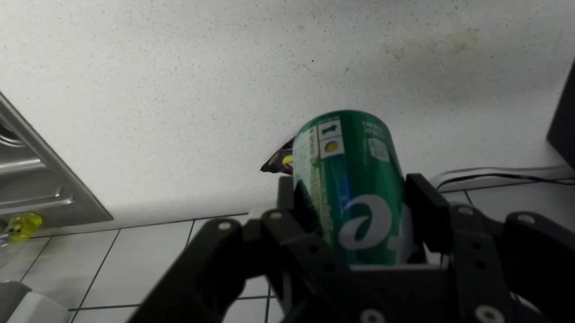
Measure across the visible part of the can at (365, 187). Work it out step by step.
Physical size ≈ 4.4 cm
Endpoints: (304, 187), (402, 187)
Apparent size = 402 - 304 = 98 px
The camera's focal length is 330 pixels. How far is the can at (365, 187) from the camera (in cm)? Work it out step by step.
Depth = focal length × physical size / apparent size = 330 × 4.4 / 98 = 14.8 cm
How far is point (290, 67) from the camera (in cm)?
51.7
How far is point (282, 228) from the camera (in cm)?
11.5
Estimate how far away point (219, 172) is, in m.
0.680
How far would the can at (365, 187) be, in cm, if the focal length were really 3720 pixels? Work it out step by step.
Depth = focal length × physical size / apparent size = 3720 × 4.4 / 98 = 167.0 cm
